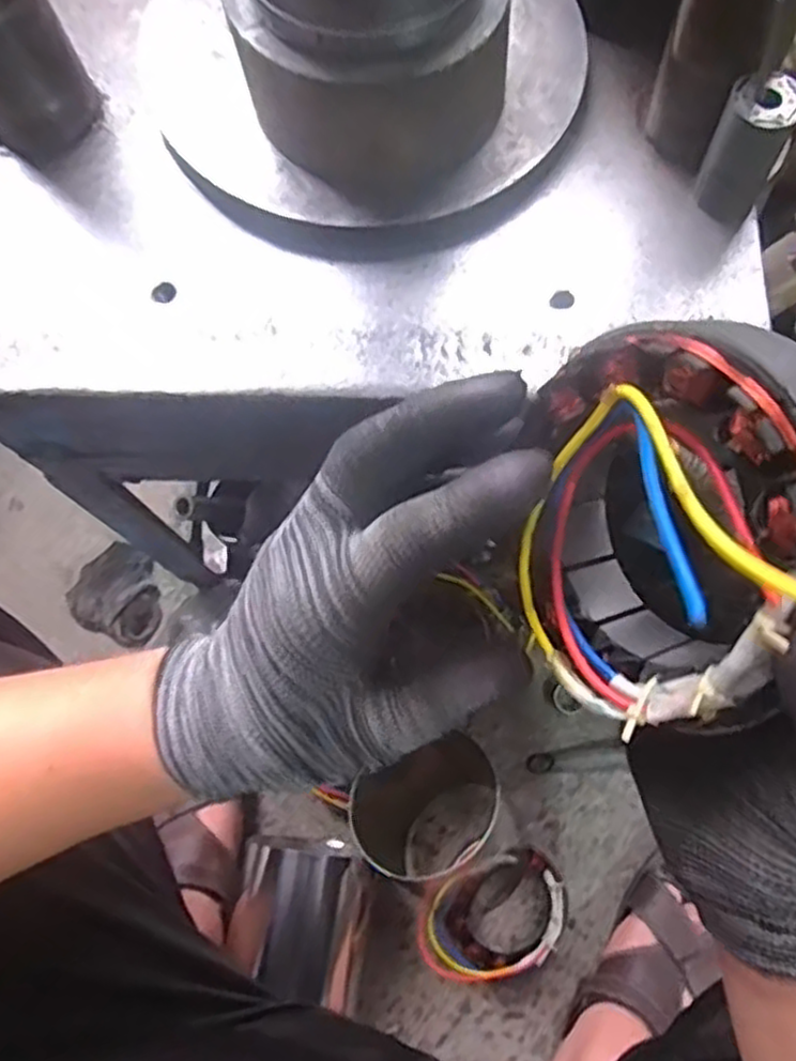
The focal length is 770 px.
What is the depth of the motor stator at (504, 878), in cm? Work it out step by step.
Edge pixels: (419, 914), (568, 913)
Real size ≈ 14.0 cm
Apparent size = √((568 − 419)² + (914 − 913)²) = 149 px
Depth = focal length × real size / apparent size = 770 × 14.0 / 149 = 72.3 cm
